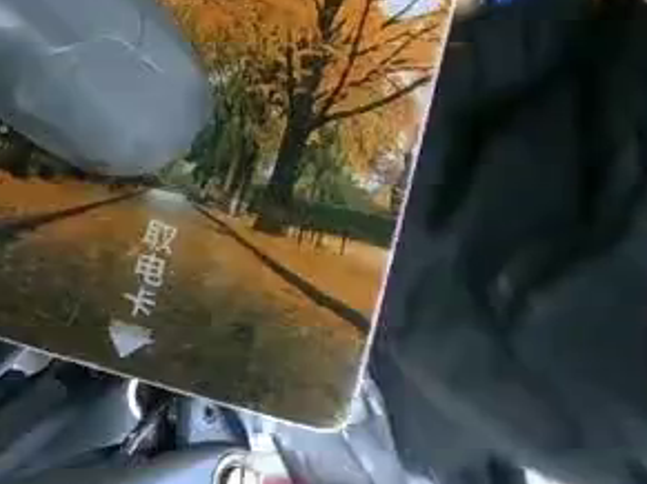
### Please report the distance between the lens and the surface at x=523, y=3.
That's 67.9 centimetres.

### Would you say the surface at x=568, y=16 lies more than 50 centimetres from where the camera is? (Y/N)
Y

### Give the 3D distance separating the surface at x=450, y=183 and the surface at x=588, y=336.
Straight line: 12.8 centimetres.

